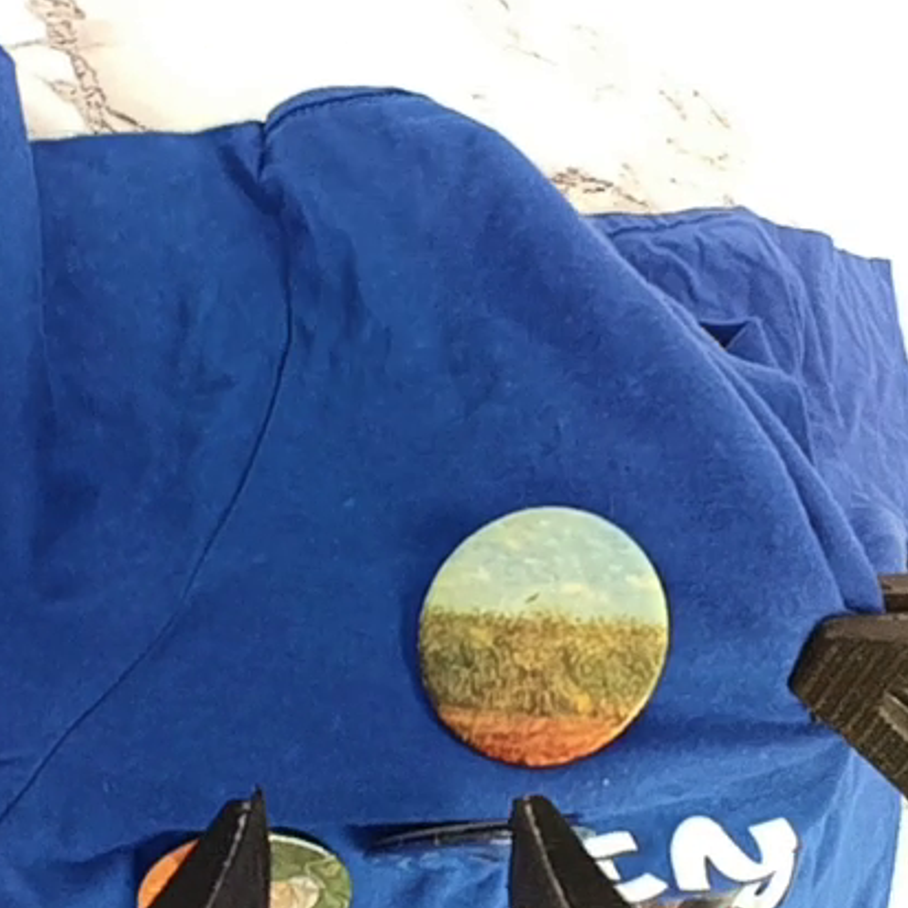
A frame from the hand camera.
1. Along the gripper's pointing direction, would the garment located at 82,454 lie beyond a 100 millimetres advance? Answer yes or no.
no
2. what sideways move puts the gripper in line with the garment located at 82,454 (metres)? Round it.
0.06 metres left
